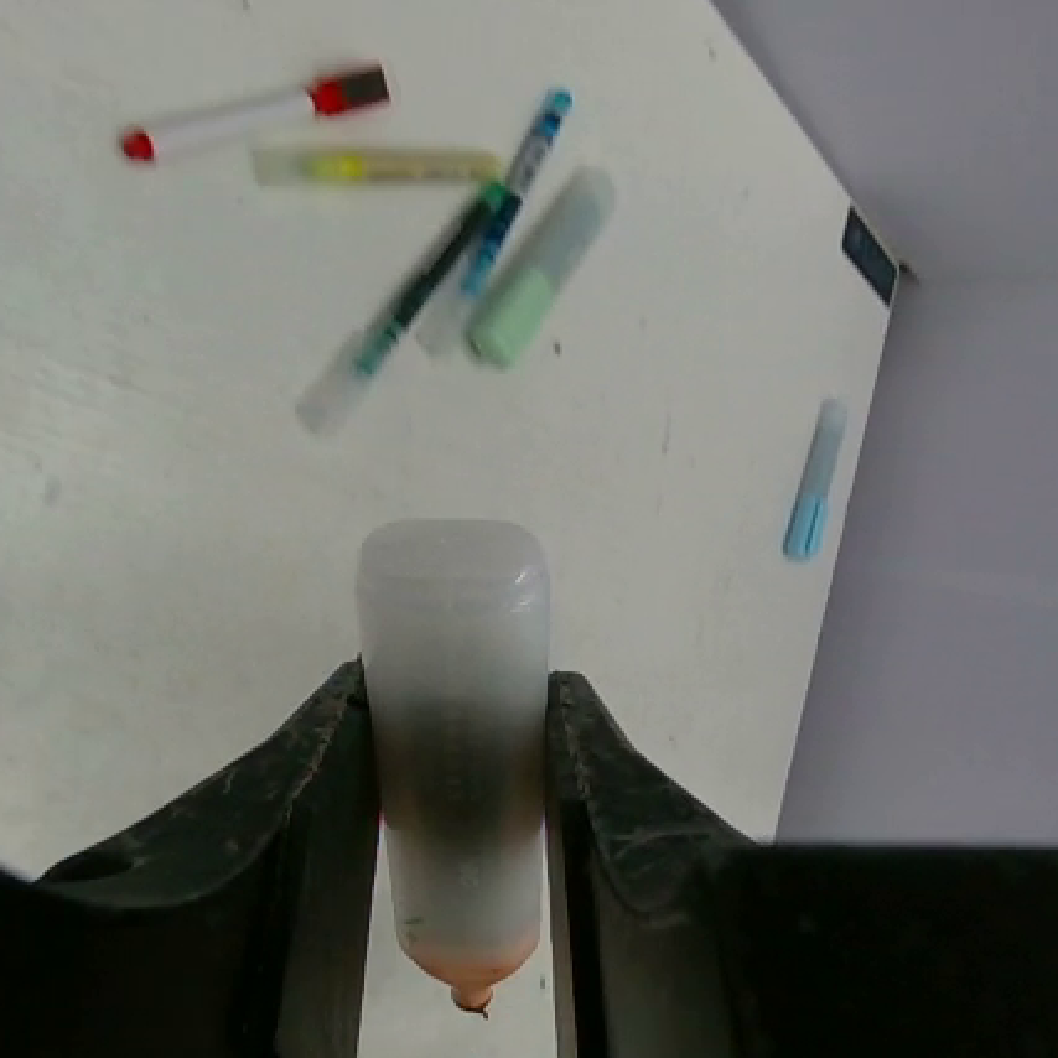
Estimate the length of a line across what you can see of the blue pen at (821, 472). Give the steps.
True size ≈ 12.4 cm
Endpoints: (797, 562), (841, 401)
Size in the image = √((841 − 797)² + (562 − 401)²) = 167 px
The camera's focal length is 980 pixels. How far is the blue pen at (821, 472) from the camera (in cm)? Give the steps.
Depth = focal length × true size / size in the image = 980 × 12.4 / 167 = 72.8 cm
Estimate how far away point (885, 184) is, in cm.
67.6
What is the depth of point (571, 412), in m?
0.486
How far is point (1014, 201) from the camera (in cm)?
66.3
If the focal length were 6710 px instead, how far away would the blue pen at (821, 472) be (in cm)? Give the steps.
Depth = focal length × true size / size in the image = 6710 × 12.4 / 167 = 498.2 cm
